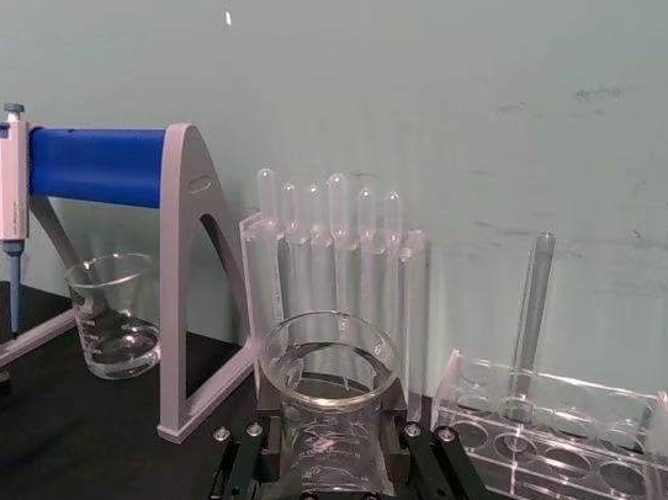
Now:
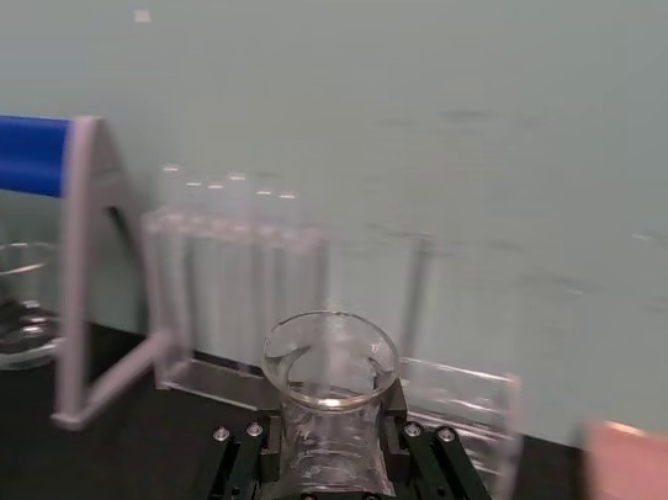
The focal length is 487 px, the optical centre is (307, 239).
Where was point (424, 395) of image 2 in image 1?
[548, 413]
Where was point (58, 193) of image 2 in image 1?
[154, 204]
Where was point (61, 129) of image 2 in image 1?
[157, 139]
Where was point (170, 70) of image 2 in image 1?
[259, 71]
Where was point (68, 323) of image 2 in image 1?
[164, 333]
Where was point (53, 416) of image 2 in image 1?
[156, 428]
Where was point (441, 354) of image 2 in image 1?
[569, 367]
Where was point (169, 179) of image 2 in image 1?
[265, 184]
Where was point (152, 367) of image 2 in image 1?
[248, 379]
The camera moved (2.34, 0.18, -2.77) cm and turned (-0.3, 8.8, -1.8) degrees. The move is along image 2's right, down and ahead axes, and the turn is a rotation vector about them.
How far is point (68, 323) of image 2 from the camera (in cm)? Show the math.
Same point in image 1: (164, 333)
Lens distortion: small
Corrected for the turn = (164, 333) rotated by (0.3, -8.8, 1.8) degrees = (75, 330)
Parallax in x = 75 - 68 = 7 px, too small to triangulate
Depth ≈ 42.4 cm
